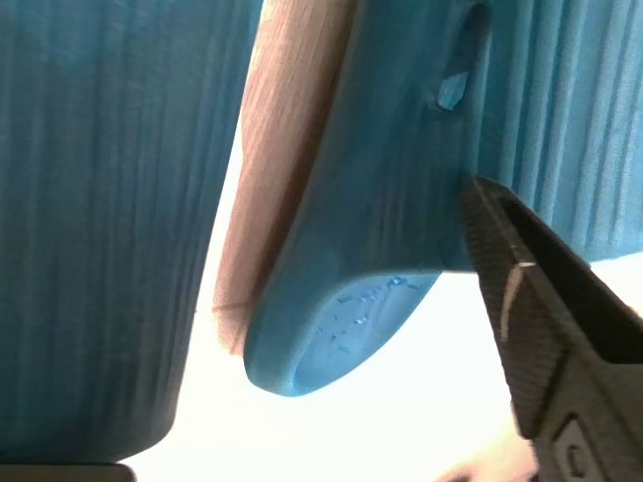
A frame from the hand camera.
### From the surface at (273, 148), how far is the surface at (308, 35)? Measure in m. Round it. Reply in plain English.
The Euclidean distance from the surface at (273, 148) to the surface at (308, 35) measures 0.03 meters.

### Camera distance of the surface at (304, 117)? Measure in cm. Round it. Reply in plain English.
Along the camera's viewing axis, the surface at (304, 117) is 13 centimeters out.

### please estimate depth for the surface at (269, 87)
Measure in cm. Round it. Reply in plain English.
The surface at (269, 87) appears at a camera distance of 13 centimeters.

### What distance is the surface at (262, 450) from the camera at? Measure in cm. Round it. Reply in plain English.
Looking through the camera, the surface at (262, 450) is about 26 centimeters away.

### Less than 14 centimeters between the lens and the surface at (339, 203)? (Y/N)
Y.

